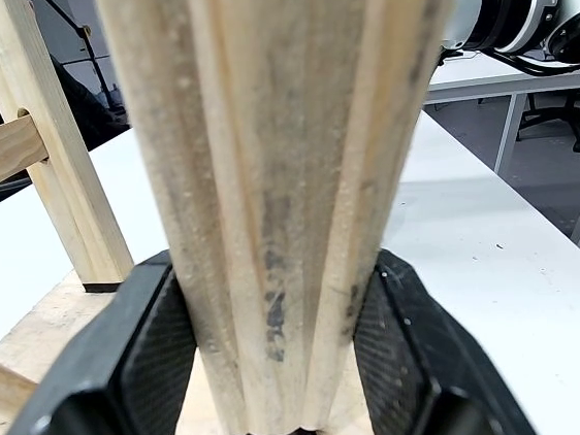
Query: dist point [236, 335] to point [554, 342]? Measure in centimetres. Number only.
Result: 19.4
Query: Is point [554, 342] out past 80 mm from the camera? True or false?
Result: True.
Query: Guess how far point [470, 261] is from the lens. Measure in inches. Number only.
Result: 9.6
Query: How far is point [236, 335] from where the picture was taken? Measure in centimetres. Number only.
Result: 7.8
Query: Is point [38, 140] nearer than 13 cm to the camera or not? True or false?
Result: False.
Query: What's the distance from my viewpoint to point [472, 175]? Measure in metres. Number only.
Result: 0.361
